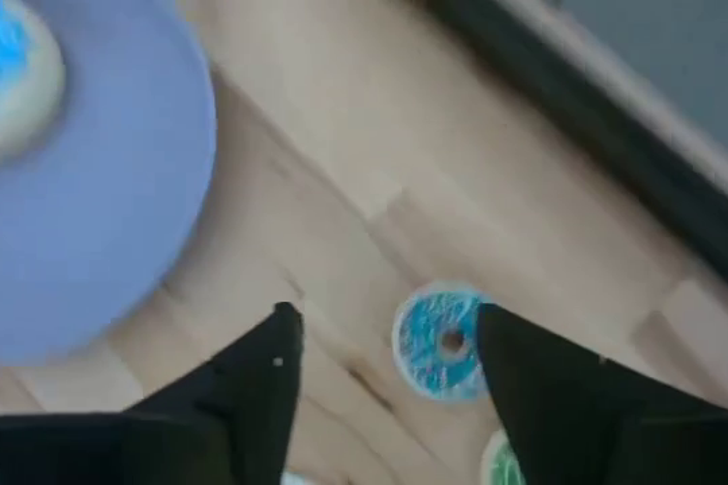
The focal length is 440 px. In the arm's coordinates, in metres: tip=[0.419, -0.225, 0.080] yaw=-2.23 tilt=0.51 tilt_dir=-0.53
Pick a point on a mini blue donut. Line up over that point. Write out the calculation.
Mini blue donut: at (440, 344)
Spot straight below the gripper: (383, 317)
Error right in the image ≈ 0.022 m
Error up in the image ≈ -0.011 m
Image right, in the arm's axes = (cos(yaw), sin(yaw)) = (cos(-2.23), sin(-2.23)) = (-0.612, -0.790)
Image up, in the arm's axes = (-sin(yaw), cos(yaw)) = (0.790, -0.612)
Move = error right × image right + error up × image up = 0.022 × (-0.612, -0.790) + (-0.011) × (0.790, -0.612) = (-0.022, -0.011) m
New position = tip + move = (0.419, -0.225) + (-0.022, -0.011) = (0.397, -0.236) m
Length of the move = √((-0.022)² + (-0.011)²) = 0.025 m
Lined up to begin with (within 0.02 m)? 0.025 ≥ 0.02, so no
